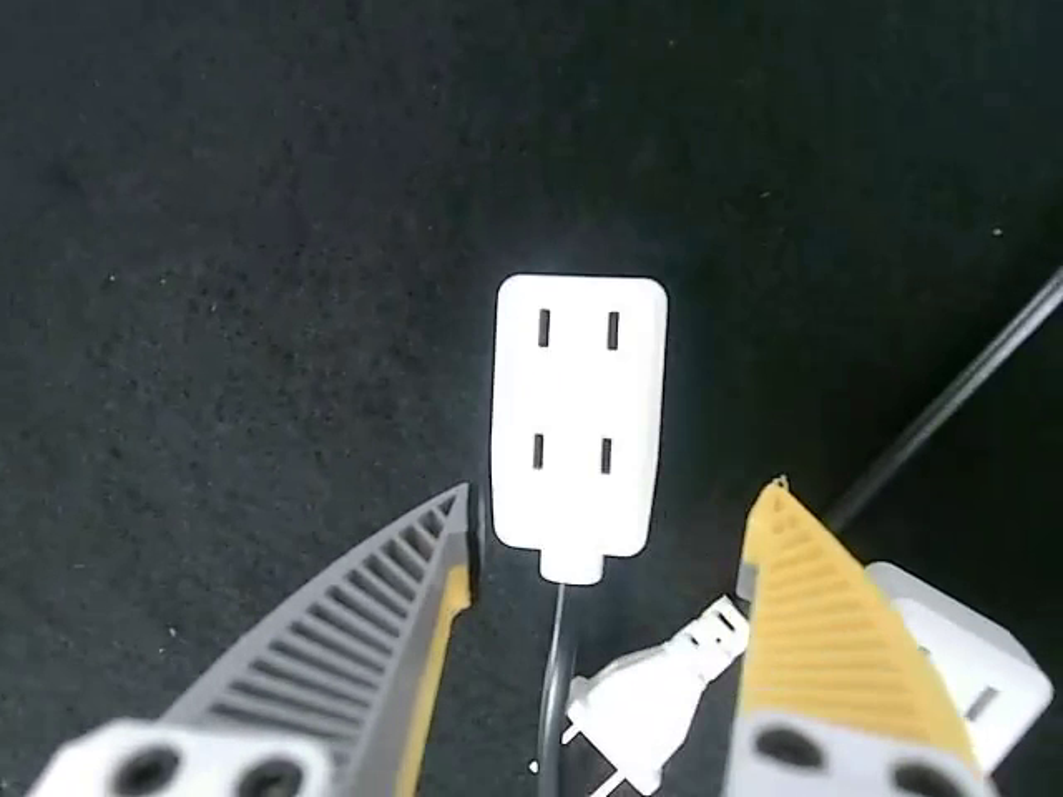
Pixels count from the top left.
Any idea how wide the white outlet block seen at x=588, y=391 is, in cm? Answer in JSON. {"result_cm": 3.0}
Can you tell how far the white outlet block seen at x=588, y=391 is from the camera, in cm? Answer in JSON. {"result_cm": 13.2}
